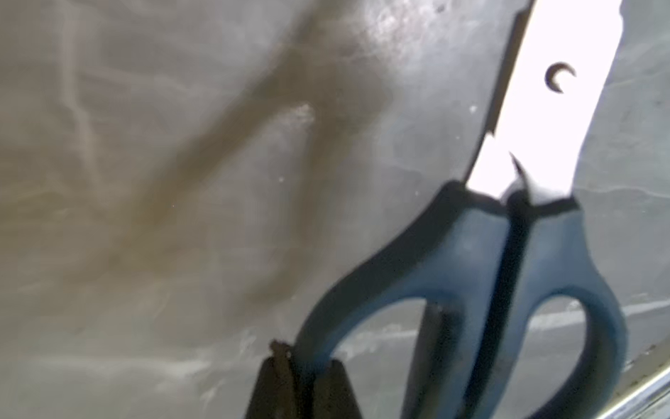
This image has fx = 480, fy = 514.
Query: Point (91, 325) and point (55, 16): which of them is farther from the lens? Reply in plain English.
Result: My answer is point (91, 325).
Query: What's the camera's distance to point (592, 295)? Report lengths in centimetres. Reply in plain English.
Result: Approximately 9.2 cm.
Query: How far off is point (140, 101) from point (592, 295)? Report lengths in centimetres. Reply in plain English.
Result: approx 9.1 cm
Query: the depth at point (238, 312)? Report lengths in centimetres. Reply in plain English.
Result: I'd say 13.3 cm.
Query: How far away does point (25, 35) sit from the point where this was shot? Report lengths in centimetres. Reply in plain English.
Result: About 7.8 cm.
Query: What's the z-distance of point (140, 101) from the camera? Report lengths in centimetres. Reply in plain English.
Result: The camera is 9.2 cm from point (140, 101).
